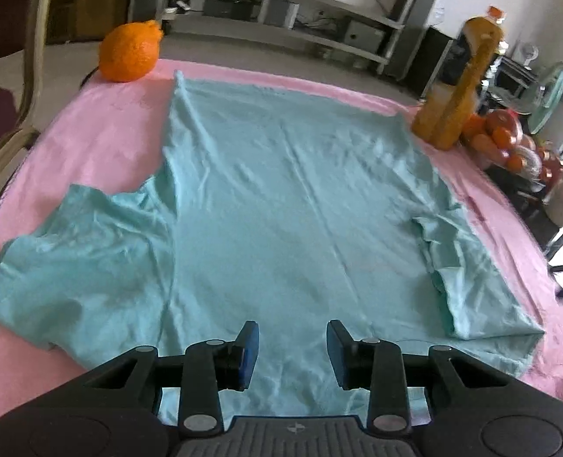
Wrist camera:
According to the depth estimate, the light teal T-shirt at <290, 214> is 0.288 m from the camera.
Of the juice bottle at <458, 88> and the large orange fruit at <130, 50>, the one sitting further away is the juice bottle.
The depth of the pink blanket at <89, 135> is 0.304 m.
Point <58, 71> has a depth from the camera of 1.261 m.
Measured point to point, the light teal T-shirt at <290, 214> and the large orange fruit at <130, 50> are 0.336 m apart.
